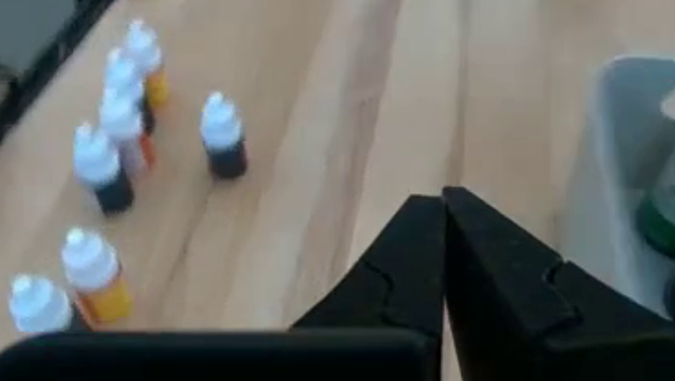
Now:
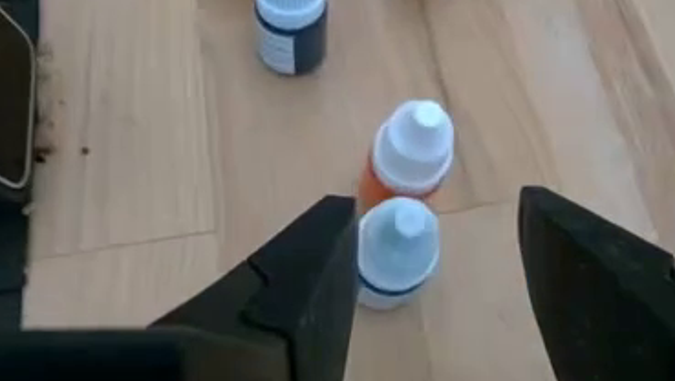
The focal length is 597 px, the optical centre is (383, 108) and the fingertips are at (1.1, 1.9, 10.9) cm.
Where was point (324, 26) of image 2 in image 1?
[131, 193]
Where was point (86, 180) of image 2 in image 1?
out of view
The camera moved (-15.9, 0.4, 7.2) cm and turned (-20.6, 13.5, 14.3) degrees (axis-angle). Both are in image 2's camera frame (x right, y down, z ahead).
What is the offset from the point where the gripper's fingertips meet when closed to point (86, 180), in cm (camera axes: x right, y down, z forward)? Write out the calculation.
In image 1: out of view, so can't triangulate
Depth by eye ≈ 15.1 cm
Right of the camera = (x - centre x) * depth / focal length = (86 - 383) * 15.1 / 597 = -7.5 cm
Down from the camera = (y - centre y) * depth / focal length = (180 - 108) * 15.1 / 597 = 1.8 cm
From the fingertips = (right, down, depth) - fingertips = (-7.5, 1.8, 15.1) - (1.1, 1.9, 10.9) = (-8.6, -0.1, 4.2) cm
Would the fingertips close on that exact spot? no
